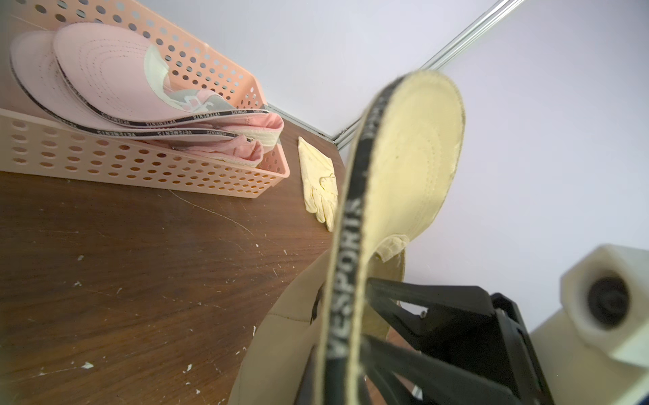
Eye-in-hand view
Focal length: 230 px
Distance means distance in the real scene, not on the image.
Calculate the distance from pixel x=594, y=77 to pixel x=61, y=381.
907mm
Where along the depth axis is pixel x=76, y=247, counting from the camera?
213mm
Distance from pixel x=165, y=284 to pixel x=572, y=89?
819mm
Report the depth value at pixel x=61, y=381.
175mm
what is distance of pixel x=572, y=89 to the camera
489mm
